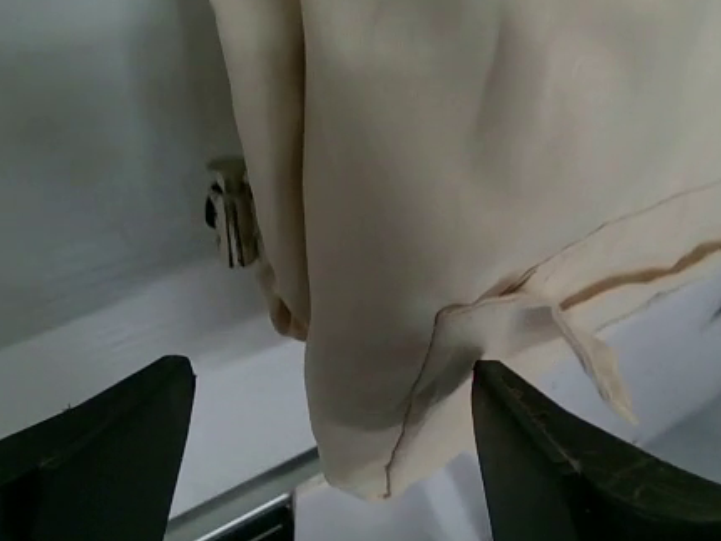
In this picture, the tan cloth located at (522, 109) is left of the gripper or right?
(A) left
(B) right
B
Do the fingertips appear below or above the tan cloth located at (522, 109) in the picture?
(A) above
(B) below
B
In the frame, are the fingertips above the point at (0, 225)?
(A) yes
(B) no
B
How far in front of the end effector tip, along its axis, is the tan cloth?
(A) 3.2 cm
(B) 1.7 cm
B
